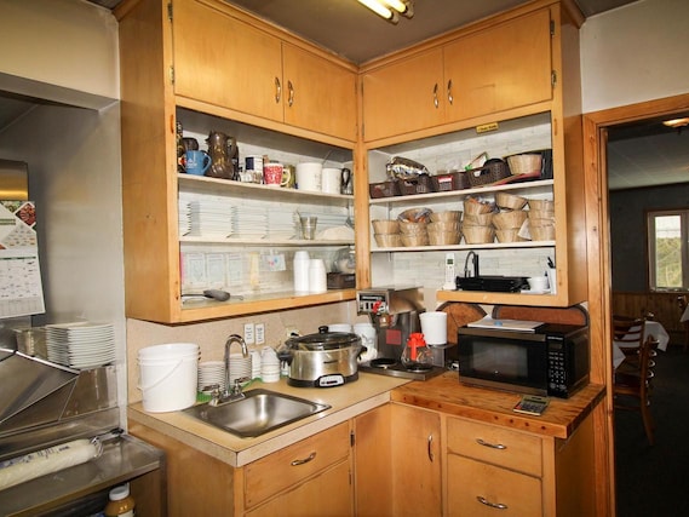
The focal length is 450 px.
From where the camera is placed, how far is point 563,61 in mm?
2007

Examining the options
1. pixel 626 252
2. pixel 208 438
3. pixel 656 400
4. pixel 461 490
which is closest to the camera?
pixel 208 438

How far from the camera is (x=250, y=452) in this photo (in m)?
1.54

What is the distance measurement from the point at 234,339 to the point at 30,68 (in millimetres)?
1355

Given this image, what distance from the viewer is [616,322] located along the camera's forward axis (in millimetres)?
4182

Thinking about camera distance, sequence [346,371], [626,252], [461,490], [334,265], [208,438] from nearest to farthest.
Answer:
[208,438] < [461,490] < [346,371] < [334,265] < [626,252]

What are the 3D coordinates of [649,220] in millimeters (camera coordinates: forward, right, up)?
(7719, 5201, 640)

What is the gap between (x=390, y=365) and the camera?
2496 mm

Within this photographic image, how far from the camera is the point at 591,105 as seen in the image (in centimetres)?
223

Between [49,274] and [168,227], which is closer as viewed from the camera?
[168,227]

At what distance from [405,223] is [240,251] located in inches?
36.2

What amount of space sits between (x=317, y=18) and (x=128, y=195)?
1204 mm

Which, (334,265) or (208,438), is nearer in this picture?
(208,438)

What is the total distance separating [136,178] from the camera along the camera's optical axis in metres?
1.97

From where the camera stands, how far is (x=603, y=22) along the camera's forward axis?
2.19m

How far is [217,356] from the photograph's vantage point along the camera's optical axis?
2.34 metres

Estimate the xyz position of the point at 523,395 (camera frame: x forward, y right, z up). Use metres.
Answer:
(2.01, 0.80, -0.61)

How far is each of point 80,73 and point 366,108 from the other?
144cm

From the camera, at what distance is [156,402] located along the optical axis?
1.92 meters

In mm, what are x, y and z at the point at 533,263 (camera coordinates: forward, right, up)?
(2405, 1002, -26)

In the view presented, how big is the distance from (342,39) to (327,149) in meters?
0.60

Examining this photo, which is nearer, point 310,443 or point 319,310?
point 310,443

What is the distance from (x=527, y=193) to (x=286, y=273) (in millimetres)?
1382
